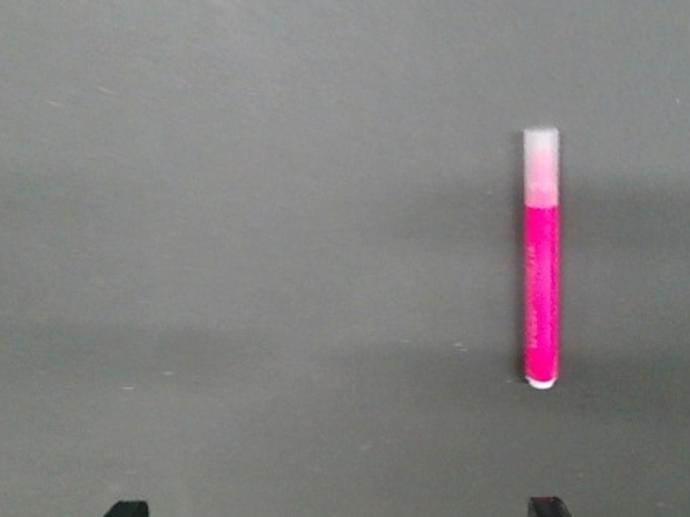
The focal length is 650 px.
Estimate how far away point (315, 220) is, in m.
0.33
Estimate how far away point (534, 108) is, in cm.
30.2
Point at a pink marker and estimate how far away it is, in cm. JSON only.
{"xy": [541, 142], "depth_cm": 30.4}
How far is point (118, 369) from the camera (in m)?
0.37
